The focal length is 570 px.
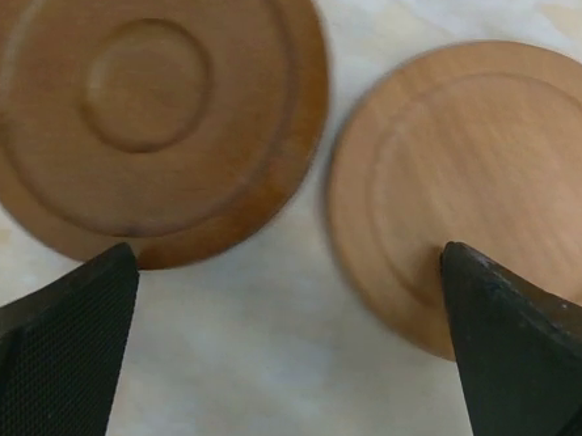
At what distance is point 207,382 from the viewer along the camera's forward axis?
164mm

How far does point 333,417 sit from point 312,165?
7.1 cm

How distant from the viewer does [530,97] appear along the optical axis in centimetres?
15.8

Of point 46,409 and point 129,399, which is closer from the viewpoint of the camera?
point 46,409

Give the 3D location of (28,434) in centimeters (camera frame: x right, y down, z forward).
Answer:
(-4.1, 3.4, 8.9)

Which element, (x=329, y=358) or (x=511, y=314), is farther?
(x=329, y=358)

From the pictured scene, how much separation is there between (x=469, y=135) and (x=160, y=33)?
0.094 meters

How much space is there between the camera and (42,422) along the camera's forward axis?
9.4cm

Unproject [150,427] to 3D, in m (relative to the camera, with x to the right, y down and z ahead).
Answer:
(-0.040, 0.060, 0.165)

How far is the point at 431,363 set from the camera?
0.159 metres

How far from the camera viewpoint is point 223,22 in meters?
0.162

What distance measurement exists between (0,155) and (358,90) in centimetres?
10.6

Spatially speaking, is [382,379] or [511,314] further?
[382,379]

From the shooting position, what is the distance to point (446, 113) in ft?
0.516

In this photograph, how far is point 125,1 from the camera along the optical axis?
0.540ft

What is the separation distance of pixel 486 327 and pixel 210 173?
8.3cm

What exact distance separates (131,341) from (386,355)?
73 millimetres

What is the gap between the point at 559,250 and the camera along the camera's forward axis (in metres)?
0.155

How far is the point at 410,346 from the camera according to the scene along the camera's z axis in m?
0.160

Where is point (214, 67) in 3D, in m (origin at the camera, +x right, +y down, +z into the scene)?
(-0.022, -0.044, 0.161)

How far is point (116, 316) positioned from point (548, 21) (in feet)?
0.472
